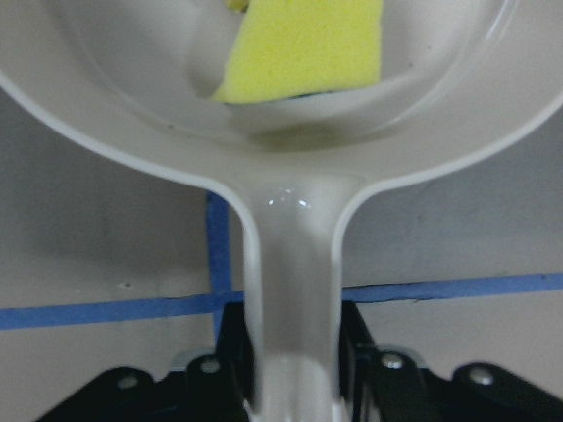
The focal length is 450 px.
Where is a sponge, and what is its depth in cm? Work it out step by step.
Location: (295, 48)
Opposite edges: (231, 52), (381, 52)
Span in the image = 381 - 231 = 150 px
True span ≈ 5.6 cm
Distance = focal length · true span / span in the image = 450 · 5.6 / 150 = 16.8 cm
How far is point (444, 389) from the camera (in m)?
0.11
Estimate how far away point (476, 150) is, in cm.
14.1
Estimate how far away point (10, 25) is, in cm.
14.3
